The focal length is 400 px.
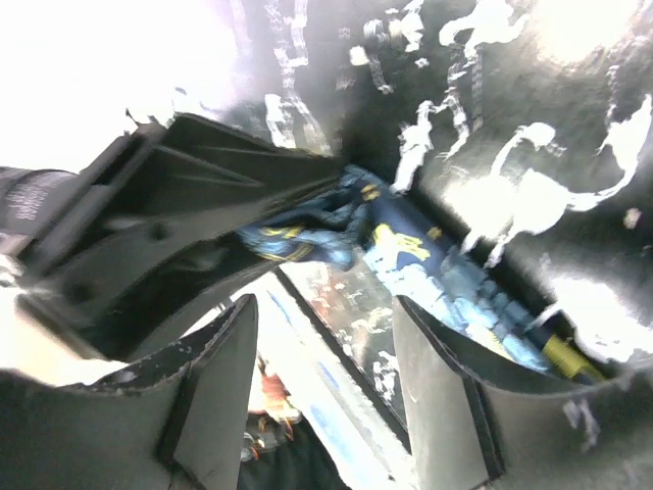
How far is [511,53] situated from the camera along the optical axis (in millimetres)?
95

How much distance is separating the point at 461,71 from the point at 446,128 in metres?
0.019

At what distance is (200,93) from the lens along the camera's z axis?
1.088ft

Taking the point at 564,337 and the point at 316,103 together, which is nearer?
the point at 564,337

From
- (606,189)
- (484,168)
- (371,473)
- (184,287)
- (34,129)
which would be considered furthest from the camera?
(34,129)

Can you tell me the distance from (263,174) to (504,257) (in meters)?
0.104

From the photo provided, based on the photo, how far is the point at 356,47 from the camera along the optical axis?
14.1cm

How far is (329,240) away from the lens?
17.6cm

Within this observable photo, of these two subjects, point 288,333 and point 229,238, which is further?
point 288,333

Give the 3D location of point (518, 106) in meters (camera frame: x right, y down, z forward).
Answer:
(0.048, -0.036, 0.100)

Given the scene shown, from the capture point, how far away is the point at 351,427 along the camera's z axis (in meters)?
0.482

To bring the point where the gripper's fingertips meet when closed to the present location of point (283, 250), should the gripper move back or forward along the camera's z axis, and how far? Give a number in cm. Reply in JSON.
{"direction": "forward", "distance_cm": 3.5}

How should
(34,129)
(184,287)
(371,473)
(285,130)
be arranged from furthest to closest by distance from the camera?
(34,129) → (371,473) → (285,130) → (184,287)

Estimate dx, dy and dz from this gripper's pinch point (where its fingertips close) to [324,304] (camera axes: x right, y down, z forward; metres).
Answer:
(-0.003, 0.026, 0.182)

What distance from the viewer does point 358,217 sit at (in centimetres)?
17.8

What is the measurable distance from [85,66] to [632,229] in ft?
2.737

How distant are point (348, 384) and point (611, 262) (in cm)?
32.7

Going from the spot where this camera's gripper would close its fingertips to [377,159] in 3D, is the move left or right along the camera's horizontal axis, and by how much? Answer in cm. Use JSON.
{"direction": "right", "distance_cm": 2.1}

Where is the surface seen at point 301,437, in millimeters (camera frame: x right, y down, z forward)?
(-74, 475, 1005)

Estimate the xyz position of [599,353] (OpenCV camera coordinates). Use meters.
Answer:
(0.080, 0.031, 0.117)

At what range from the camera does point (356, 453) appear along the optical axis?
0.550m

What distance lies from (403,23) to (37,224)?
0.470ft

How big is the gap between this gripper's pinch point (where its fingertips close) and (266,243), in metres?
0.049

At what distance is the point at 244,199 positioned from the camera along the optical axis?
166 millimetres

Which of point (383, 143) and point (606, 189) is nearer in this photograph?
point (606, 189)

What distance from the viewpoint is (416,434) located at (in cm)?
10.9

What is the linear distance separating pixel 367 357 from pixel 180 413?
0.248 meters
